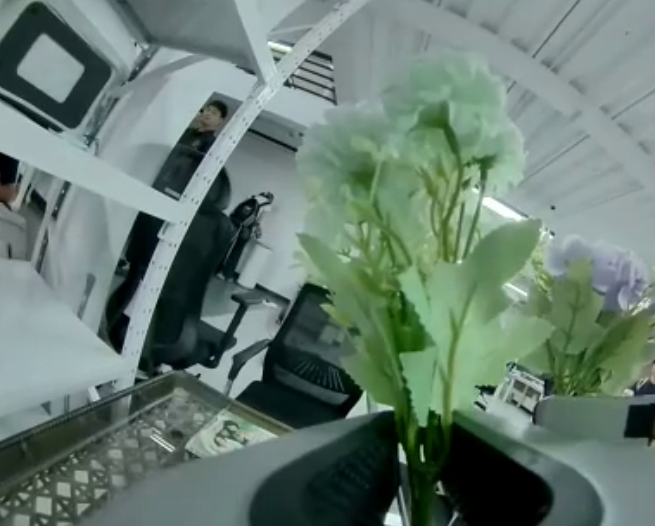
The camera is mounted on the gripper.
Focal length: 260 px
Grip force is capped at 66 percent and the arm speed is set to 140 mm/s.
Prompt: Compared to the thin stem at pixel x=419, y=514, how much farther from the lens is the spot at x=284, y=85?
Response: 3.614 m

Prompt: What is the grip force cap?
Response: The grip force is capped at 66 percent.

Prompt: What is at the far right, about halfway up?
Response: It is a pale purple flower with green leaves.

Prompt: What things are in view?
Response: Flowers, office chairs, a patterned tray, a person, a perforated metal strip, ceiling lights.

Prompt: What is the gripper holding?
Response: It is holding the green stems of a pale green flower bunch.

